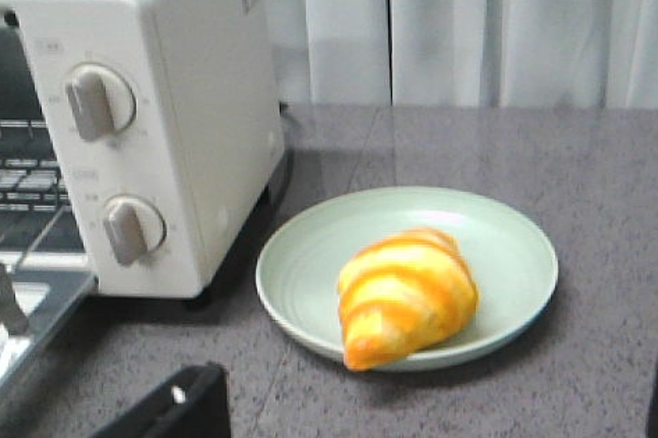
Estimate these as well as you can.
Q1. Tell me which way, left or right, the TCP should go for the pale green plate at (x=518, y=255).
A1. right

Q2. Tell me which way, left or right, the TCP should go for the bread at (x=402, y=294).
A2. left

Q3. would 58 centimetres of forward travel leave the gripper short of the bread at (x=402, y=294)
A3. no

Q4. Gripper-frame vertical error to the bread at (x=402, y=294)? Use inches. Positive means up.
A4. -3.7

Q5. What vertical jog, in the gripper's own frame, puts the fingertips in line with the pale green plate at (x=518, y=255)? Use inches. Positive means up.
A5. -4.7

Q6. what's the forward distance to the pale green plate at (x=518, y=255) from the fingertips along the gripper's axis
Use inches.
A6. 13.6

